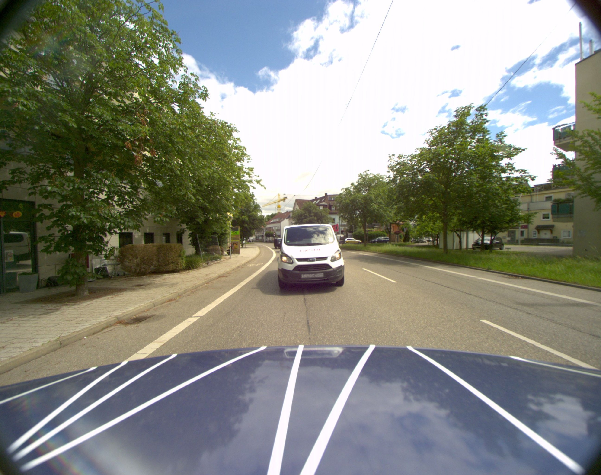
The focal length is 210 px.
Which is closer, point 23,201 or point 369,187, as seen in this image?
point 23,201

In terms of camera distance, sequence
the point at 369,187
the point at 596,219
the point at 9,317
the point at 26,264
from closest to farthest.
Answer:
the point at 9,317 < the point at 26,264 < the point at 596,219 < the point at 369,187

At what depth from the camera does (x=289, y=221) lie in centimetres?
7718

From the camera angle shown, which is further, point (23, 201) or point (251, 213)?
point (251, 213)

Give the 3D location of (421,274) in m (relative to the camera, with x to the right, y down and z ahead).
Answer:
(5.07, 1.45, 8.93)

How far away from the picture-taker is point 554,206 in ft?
53.5

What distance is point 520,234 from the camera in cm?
3654

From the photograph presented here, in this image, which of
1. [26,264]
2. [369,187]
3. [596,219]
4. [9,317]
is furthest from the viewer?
[369,187]

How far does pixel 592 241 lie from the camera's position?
12662 millimetres

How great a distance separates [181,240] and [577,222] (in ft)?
85.7

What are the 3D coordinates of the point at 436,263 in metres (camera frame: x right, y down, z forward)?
(7.65, 1.35, 12.01)

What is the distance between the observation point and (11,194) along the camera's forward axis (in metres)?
6.47

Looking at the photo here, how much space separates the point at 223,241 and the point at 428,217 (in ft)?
55.3

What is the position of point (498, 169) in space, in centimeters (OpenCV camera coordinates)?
(1022, -366, 1097)

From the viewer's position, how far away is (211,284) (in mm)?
8503

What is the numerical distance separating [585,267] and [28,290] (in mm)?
18479

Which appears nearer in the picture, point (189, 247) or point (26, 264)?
point (26, 264)

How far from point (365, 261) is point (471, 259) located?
571 centimetres

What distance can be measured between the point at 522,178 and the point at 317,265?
12244mm

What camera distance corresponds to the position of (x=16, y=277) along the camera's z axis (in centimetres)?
678

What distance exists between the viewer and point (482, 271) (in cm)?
917

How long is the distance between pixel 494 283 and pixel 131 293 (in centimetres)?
1239

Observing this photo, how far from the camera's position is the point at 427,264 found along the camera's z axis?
1184 cm
